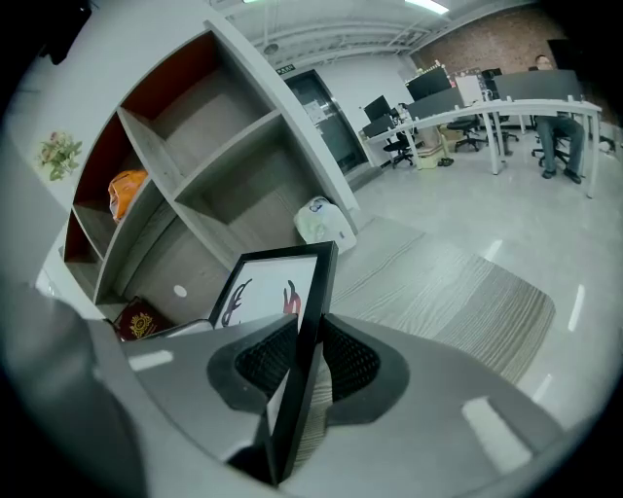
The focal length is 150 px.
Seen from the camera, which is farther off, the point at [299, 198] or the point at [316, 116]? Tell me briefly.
The point at [316, 116] is the more distant one.
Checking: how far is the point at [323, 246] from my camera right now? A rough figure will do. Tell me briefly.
Somewhere near 14 cm.
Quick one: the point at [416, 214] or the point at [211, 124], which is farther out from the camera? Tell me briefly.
The point at [416, 214] lies farther out.
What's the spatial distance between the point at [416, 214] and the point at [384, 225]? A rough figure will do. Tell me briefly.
Close to 137 cm.
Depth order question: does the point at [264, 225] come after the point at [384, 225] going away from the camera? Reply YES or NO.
YES
